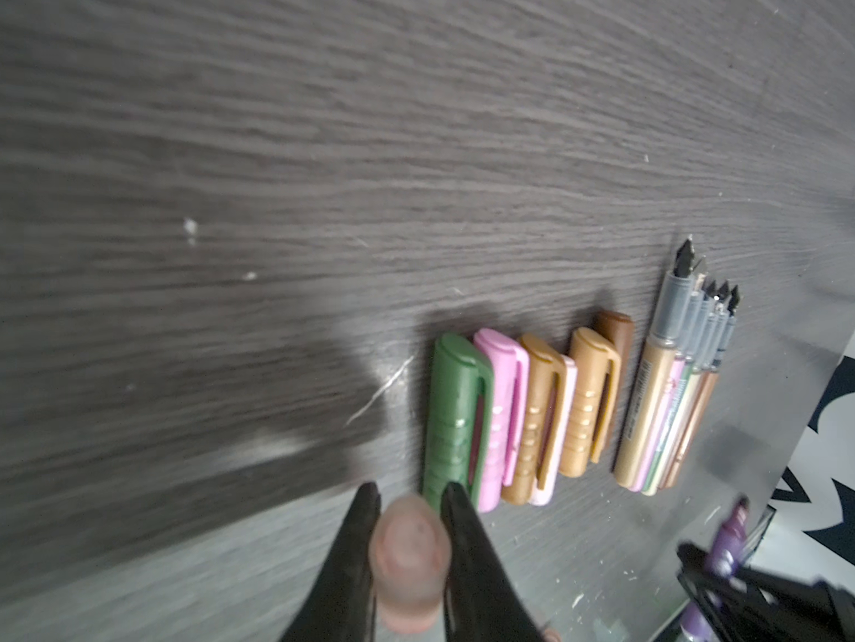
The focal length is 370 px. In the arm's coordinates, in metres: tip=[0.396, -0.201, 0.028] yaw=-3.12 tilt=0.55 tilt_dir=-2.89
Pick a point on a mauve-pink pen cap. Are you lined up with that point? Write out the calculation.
Mauve-pink pen cap: pixel (422, 541)
Spot straight below the gripper: (377, 467)
Error right in the picture ≈ -0.006 m (measured in the arm's xy plane; from this camera angle, the point appears right of the landing spot)
Error up in the picture ≈ 0.009 m (measured in the arm's xy plane; from this camera angle, the point appears below the landing spot)
Picture right, in the arm's axes = (cos(yaw), sin(yaw)) = (cos(-3.12), sin(-3.12)) = (-1.000, -0.022)
Picture up, in the arm's axes = (-sin(yaw), cos(yaw)) = (0.022, -1.000)
Move = error right * picture right + error up * picture up = -0.006 * (-1.000, -0.022) + 0.009 * (0.022, -1.000) = (0.006, -0.009) m
Target = tip + move = (0.396, -0.201) + (0.006, -0.009) = (0.402, -0.210) m
Length of the move = sqrt(0.006^2 + (-0.009)^2) = 0.011 m
Lined up (within 0.02 m)? 0.011 < 0.02, so yes
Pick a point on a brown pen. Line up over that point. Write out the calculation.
Brown pen: pixel (595, 357)
Spot straight below the gripper: (377, 467)
Error right in the picture ≈ 0.078 m
Error up in the picture ≈ 0.016 m
Picture right, in the arm's axes = (cos(yaw), sin(yaw)) = (cos(-3.12), sin(-3.12)) = (-1.000, -0.022)
Picture up, in the arm's axes = (-sin(yaw), cos(yaw)) = (0.022, -1.000)
Move = error right * picture right + error up * picture up = 0.078 * (-1.000, -0.022) + 0.016 * (0.022, -1.000) = (-0.078, -0.018) m
Target = tip + move = (0.396, -0.201) + (-0.078, -0.018) = (0.318, -0.219) m
Length of the move = sqrt((-0.078)^2 + (-0.018)^2) = 0.080 m
Lined up already (within 0.02 m)? 0.080 >= 0.02, so no
